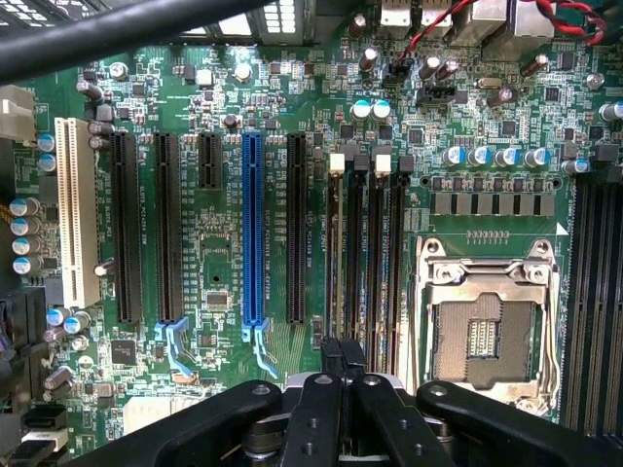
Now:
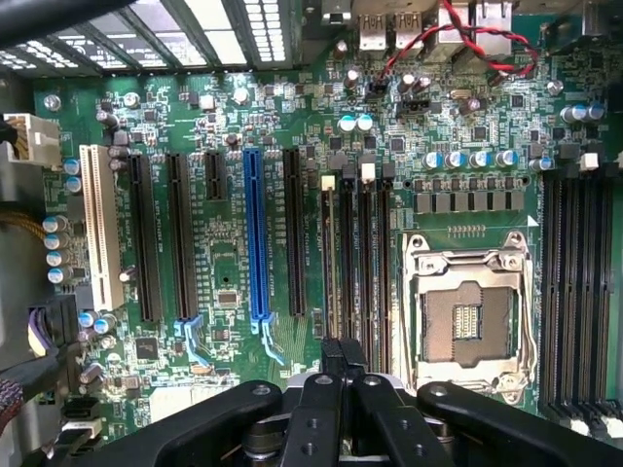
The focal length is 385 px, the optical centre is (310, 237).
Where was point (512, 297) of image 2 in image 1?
[535, 313]
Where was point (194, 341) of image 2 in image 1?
[176, 346]
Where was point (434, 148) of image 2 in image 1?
[457, 142]
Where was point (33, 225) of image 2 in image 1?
[0, 207]
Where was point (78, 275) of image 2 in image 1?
[49, 266]
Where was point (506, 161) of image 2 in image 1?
[538, 160]
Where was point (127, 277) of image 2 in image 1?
[103, 271]
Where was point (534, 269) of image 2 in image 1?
[561, 282]
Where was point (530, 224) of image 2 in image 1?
[558, 232]
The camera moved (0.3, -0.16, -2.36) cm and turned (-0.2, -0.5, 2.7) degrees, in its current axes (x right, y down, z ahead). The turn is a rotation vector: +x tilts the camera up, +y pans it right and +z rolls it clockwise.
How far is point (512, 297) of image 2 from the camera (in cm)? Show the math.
In image 1: (535, 313)
Lens distortion: small
Corrected for the turn = (535, 313) rotated by (0.2, 0.5, -2.7) degrees = (543, 301)
Disparity in x = 543 - 512 = 31 px
Pixels from centre = 543 - 310 = 233 px
Depth = (focal length · move right - pixels from centre · move ahead) / disparity = (385 · 0.3 - 233 · (-2.36)) / 31 = (115.5 - (-549.88)) / 31 = 665.38 / 31 = 21.5 cm
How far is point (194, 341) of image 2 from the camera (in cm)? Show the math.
In image 1: (176, 346)
Lens distortion: small
Corrected for the turn = (176, 346) rotated by (0.2, 0.5, -2.7) degrees = (185, 350)
Disparity in x = 185 - 194 = -9 px, too small to triangulate
Depth by eye ≈ 20.6 cm
